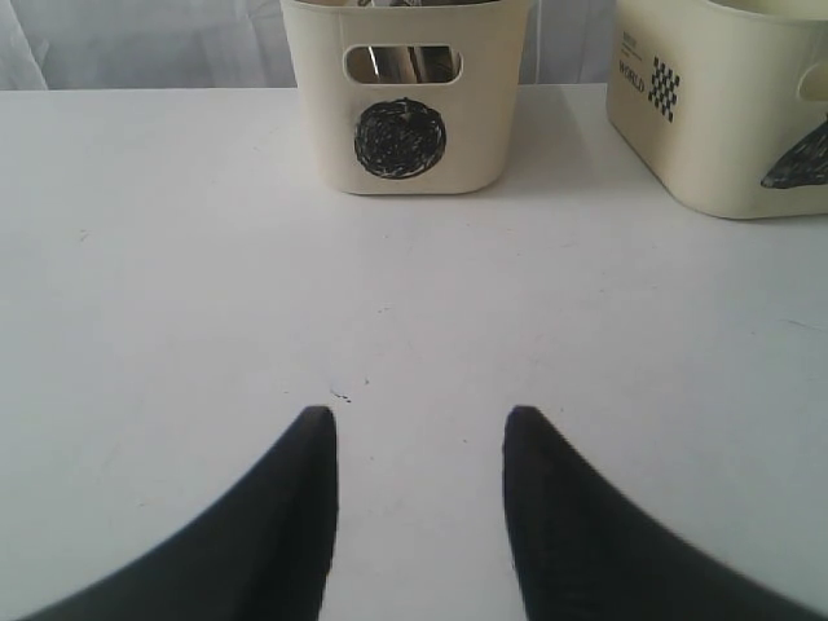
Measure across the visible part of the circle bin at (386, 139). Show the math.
Physical span ≈ 15.6 cm
Edges: (300, 97), (515, 97)
Span in the image = 515 − 300 = 215 px
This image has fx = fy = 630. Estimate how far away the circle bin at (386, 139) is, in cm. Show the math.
Depth = focal length × physical span ÷ span in the image = 630 × 15.6 ÷ 215 = 45.7 cm
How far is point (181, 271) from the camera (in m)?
0.43
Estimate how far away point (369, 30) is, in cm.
40.6
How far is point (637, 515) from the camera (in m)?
0.08
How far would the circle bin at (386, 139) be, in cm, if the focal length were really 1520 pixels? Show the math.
Depth = focal length × physical span ÷ span in the image = 1520 × 15.6 ÷ 215 = 110.3 cm
